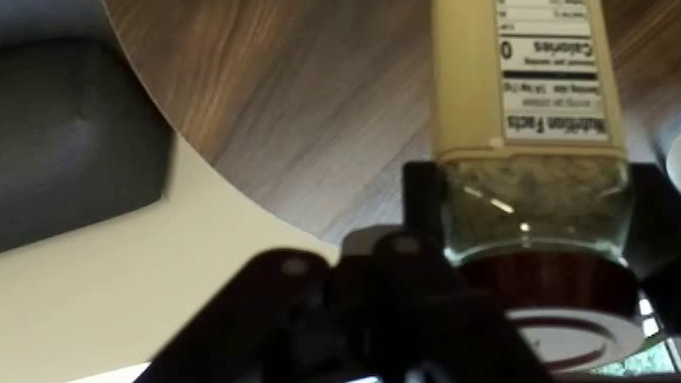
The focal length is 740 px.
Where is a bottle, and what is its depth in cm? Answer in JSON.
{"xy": [529, 130], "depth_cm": 15.8}
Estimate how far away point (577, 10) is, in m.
0.176
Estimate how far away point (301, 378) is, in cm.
11.7
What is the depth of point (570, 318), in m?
0.146
